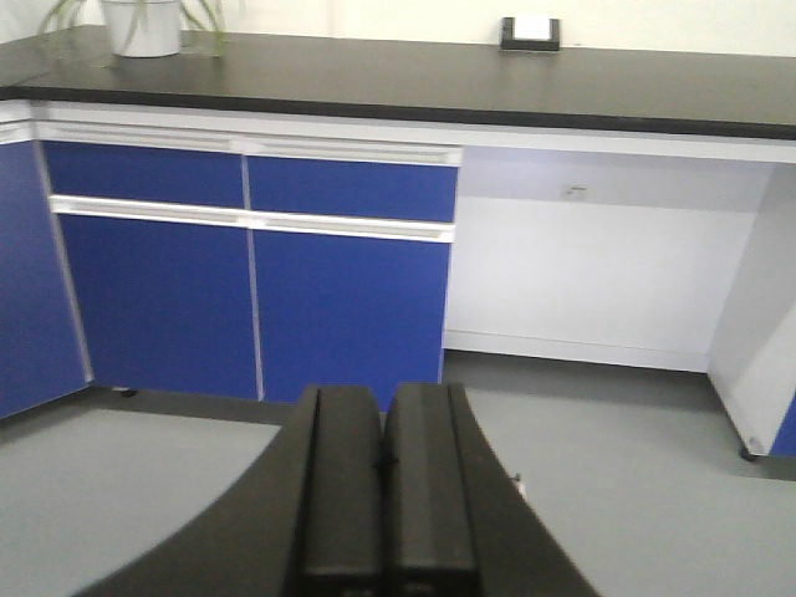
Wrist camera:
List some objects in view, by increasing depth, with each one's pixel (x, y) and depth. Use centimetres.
1. blue cabinet: [105, 171]; 116.4 cm
2. blue cabinet: [340, 310]; 124.4 cm
3. blue cabinet: [785, 443]; 126.3 cm
4. blue cabinet: [168, 306]; 128.9 cm
5. blue cabinet: [40, 357]; 130.0 cm
6. white plant pot: [151, 30]; 130.0 cm
7. black box: [508, 40]; 155.4 cm

